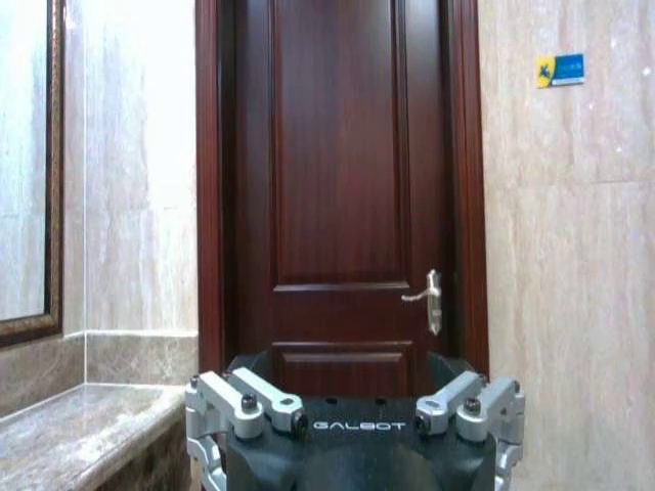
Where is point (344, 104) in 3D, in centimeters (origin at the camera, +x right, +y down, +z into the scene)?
(3.6, -35.5, 110.4)

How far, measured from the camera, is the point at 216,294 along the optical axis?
0.993 metres

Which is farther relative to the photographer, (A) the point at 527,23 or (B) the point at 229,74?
(B) the point at 229,74

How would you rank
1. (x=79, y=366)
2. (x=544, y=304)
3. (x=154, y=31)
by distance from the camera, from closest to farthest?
(x=544, y=304) < (x=79, y=366) < (x=154, y=31)

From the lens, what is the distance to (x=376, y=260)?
1067 millimetres

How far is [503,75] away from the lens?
0.960 m

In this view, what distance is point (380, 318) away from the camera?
105.6 cm

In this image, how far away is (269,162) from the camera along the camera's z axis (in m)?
1.118

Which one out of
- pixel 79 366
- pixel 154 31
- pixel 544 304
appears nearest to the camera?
pixel 544 304

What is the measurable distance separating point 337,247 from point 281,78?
473 millimetres

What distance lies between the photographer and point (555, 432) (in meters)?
0.896

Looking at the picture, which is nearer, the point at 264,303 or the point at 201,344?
the point at 201,344

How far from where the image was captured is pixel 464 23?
95.7cm

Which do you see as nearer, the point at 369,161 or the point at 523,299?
the point at 523,299

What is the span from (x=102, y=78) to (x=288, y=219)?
70.2cm

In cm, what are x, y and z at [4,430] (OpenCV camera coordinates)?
(-73.9, 31.0, 74.4)

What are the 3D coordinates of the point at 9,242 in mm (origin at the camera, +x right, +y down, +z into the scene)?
(-1049, -9, 1069)

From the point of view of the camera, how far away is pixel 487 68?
3.170ft

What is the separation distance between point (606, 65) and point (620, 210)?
307 millimetres

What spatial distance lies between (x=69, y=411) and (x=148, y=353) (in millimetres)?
213

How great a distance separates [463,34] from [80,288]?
1297mm

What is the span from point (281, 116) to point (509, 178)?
2.371ft

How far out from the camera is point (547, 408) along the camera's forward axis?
0.901m
